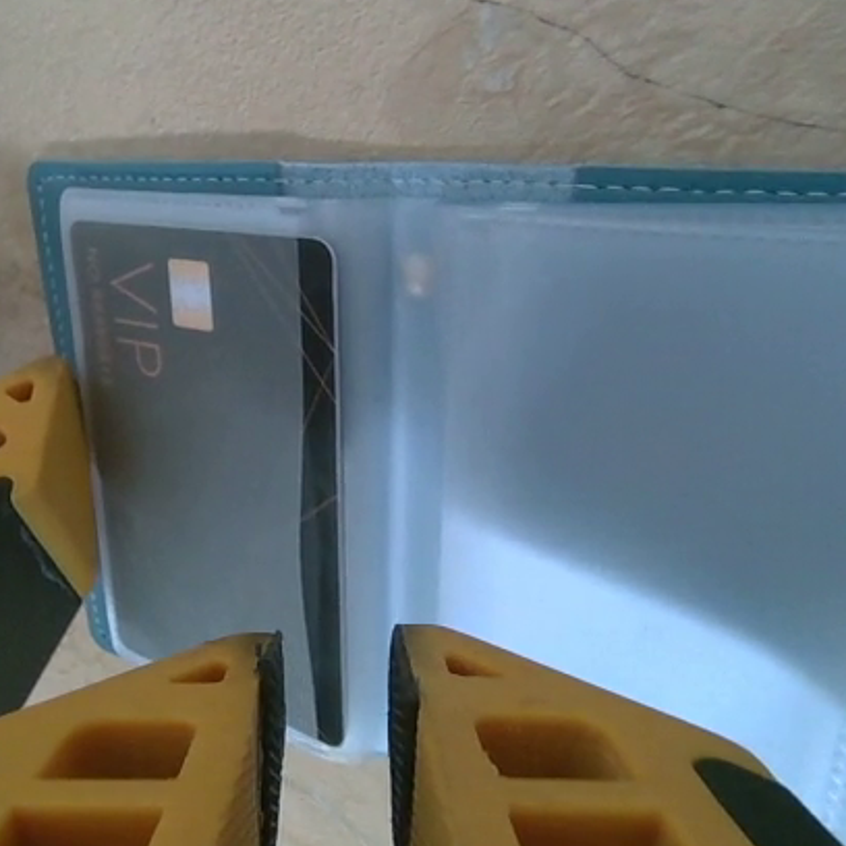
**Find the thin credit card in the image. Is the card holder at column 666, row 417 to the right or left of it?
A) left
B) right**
B

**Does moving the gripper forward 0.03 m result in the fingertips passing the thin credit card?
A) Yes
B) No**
B

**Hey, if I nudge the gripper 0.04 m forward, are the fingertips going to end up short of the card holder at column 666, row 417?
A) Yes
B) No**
B

